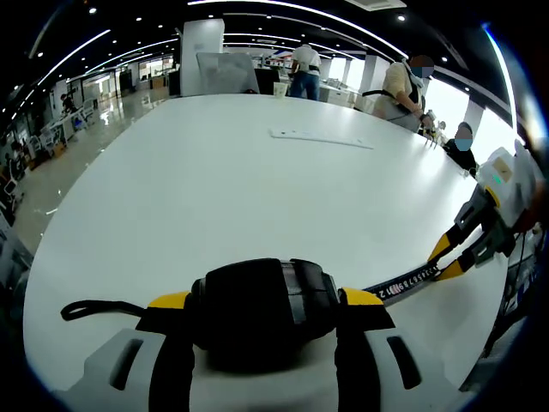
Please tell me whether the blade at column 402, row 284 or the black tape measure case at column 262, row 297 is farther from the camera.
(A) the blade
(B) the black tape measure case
(A) the blade
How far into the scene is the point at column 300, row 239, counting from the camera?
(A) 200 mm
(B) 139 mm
(A) 200 mm
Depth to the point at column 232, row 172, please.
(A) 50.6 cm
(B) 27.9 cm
(B) 27.9 cm
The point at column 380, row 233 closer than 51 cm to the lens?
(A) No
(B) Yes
(B) Yes
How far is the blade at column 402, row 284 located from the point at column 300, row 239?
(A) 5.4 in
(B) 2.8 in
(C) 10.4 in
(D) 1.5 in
(A) 5.4 in
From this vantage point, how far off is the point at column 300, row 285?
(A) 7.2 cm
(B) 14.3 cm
(A) 7.2 cm
